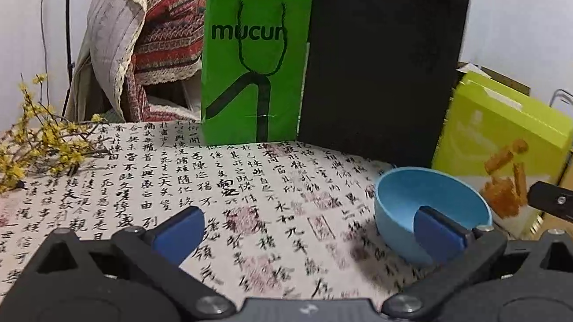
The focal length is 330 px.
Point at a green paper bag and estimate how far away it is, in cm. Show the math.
Pixel: (254, 67)
Edge pixels: (202, 64), (305, 71)
Size in pixels = sqrt((305 - 202)**2 + (71 - 64)**2) = 103 px
Actual size ~ 17.9 cm
Distance from the camera = focal length * actual size / size in pixels = 330 * 17.9 / 103 = 57.3 cm
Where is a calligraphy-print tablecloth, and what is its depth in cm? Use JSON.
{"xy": [259, 186], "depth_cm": 47.9}
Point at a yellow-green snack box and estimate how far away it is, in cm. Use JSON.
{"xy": [502, 135], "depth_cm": 43.8}
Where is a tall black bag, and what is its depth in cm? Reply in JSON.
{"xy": [384, 63], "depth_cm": 53.5}
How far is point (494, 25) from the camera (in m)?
2.405
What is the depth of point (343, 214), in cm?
44.2
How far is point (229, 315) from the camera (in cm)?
5.8
